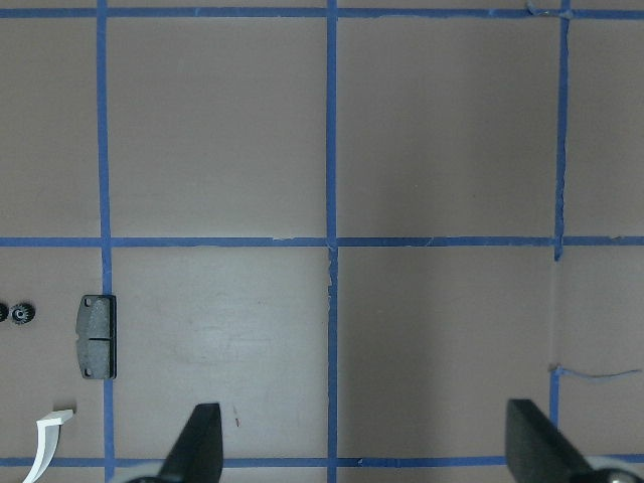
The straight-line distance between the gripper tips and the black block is 16.4 in.
